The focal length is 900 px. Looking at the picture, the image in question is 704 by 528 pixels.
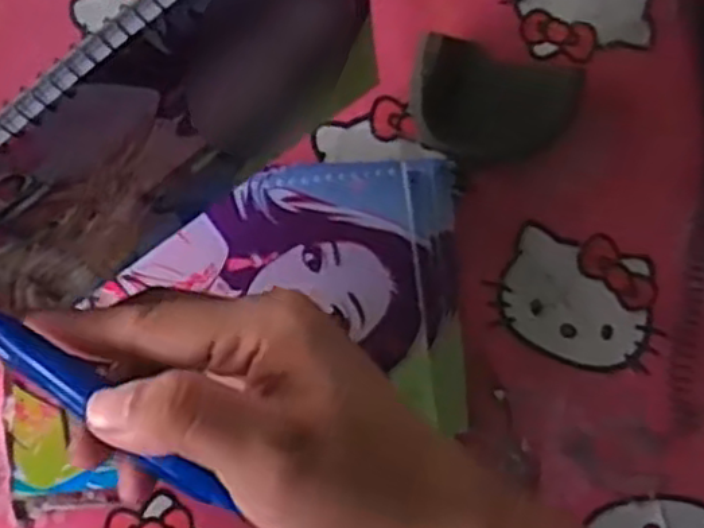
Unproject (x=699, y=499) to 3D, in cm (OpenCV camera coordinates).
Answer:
(17.1, 11.6, 45.5)

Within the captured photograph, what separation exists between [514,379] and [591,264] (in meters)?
0.07

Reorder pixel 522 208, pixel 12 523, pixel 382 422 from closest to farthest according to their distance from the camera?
pixel 382 422 → pixel 12 523 → pixel 522 208

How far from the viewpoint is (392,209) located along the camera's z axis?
0.45 m

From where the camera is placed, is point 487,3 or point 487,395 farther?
point 487,3

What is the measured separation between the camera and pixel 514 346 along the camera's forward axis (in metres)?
0.48

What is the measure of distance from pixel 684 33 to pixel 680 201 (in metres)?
0.10

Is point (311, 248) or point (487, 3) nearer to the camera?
point (311, 248)

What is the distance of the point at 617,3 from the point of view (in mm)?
525

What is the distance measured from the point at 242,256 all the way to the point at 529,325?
0.509ft

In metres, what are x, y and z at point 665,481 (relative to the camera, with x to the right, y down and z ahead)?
(0.155, 0.108, 0.455)

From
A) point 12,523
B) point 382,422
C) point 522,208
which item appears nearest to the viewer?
point 382,422

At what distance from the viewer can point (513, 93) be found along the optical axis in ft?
1.62

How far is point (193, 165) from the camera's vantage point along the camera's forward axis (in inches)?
14.23

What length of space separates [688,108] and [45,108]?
1.243 ft

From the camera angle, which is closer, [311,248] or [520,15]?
[311,248]

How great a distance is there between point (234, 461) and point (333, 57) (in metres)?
0.19

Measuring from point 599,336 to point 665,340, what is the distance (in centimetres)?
3.3

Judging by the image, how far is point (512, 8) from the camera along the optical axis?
1.737ft

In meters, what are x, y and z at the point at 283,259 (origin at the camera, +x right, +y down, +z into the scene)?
(-0.034, -0.002, 0.445)

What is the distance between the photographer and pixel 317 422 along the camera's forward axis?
0.797 ft

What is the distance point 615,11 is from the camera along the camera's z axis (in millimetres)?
525

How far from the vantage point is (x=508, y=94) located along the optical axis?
0.49m
